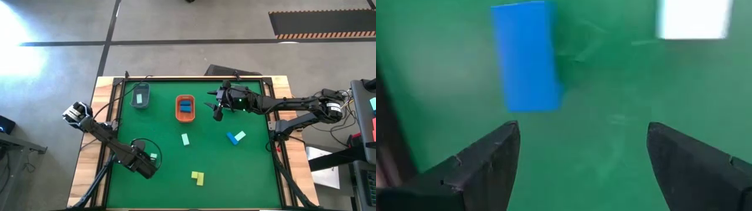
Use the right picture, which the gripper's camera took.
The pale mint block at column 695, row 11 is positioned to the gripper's right.
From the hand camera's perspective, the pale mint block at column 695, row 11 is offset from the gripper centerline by 4.4 cm up.
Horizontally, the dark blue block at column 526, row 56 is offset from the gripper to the left.
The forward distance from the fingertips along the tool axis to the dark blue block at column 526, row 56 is 4.4 cm.
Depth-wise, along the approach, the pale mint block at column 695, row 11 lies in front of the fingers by 4.8 cm.
